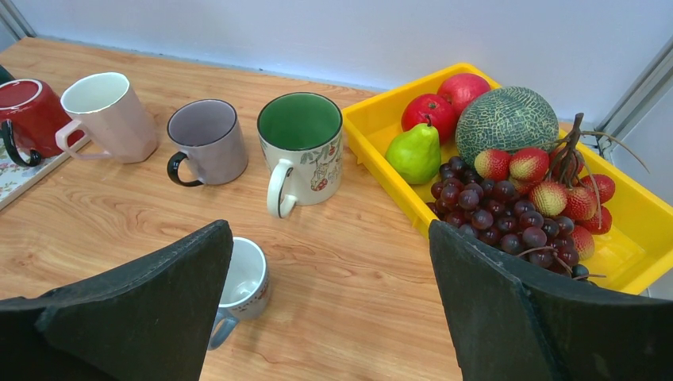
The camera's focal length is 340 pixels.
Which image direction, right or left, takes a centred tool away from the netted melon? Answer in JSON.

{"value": "left"}

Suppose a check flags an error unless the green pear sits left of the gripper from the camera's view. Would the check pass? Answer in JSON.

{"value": "no"}

